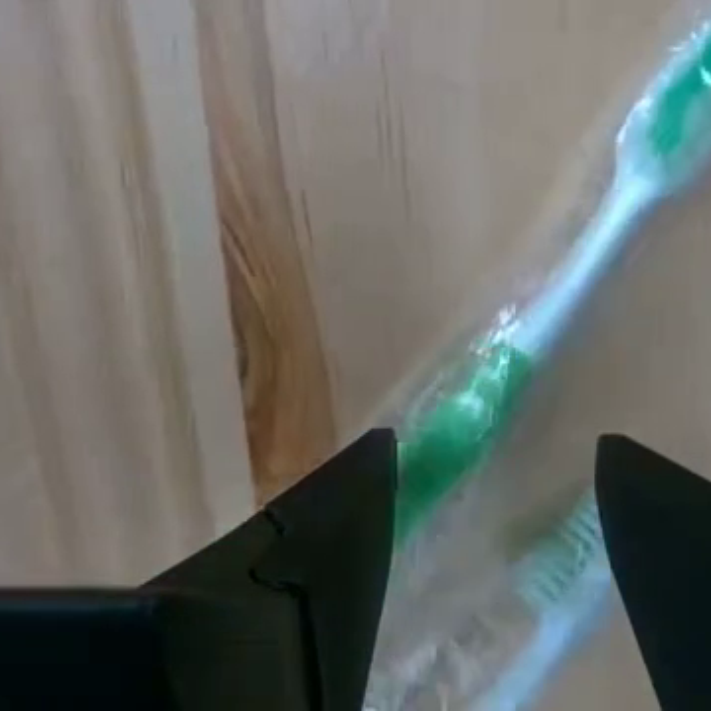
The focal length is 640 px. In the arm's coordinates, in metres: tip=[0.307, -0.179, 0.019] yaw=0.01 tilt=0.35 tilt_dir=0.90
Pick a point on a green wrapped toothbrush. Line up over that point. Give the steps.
Green wrapped toothbrush: at (467, 417)
Going straight down, the gripper lands at: (488, 463)
Gap right in the picture ~ -0.004 m
Gap up in the picture ~ 0.009 m
Picture right, in the arm's axes = (cos(yaw), sin(yaw)) = (cos(0.01), sin(0.01)) = (1.000, 0.010)
Picture up, in the arm's axes = (-sin(yaw), cos(yaw)) = (-0.010, 1.000)
Move = gap right * picture right + gap up * picture up = -0.004 * (1.000, 0.010) + 0.009 * (-0.010, 1.000) = (-0.004, 0.009) m
New position = tip + move = (0.307, -0.179) + (-0.004, 0.009) = (0.303, -0.170) m
Distance to move = sqrt((-0.004)**2 + 0.009**2) = 0.010 m
Lined up before moving (within 0.02 m)? 0.010 < 0.02, so yes
